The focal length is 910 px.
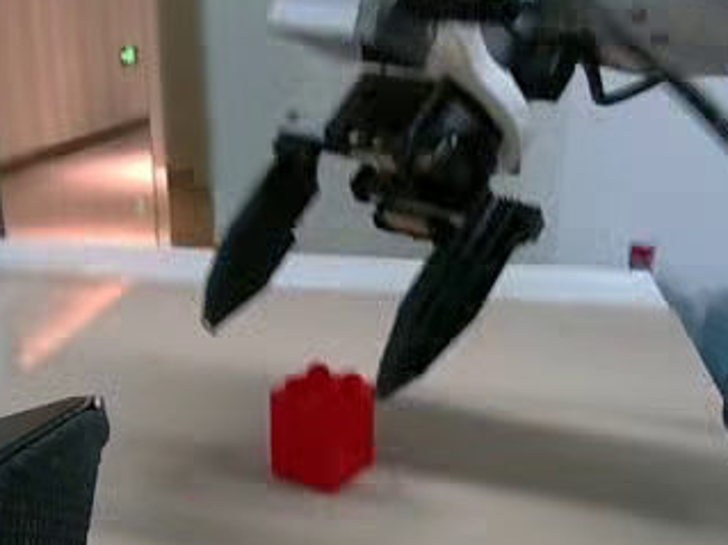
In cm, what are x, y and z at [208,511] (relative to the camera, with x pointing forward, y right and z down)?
(32.6, -5.7, 8.9)

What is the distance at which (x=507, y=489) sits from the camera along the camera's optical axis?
0.347 meters

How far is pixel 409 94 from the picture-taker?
314 mm

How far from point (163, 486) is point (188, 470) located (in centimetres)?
1.5

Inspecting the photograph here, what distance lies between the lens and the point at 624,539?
31.4cm

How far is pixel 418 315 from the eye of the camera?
11.50 inches

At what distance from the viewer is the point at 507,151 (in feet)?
1.018

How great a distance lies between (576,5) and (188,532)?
0.764 feet

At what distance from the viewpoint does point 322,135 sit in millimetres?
321

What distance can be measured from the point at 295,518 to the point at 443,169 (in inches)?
5.32

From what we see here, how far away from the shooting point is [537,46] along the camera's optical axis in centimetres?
33.5

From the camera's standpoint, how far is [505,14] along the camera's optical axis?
0.295 meters

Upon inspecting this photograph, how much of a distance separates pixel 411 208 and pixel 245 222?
2.32 inches

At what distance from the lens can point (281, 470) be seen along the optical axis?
0.350 meters

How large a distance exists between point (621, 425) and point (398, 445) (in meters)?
0.105

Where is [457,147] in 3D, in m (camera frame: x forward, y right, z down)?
(0.302, 0.031, -0.041)

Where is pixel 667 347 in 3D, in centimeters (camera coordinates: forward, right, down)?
(50.3, 16.9, 4.2)
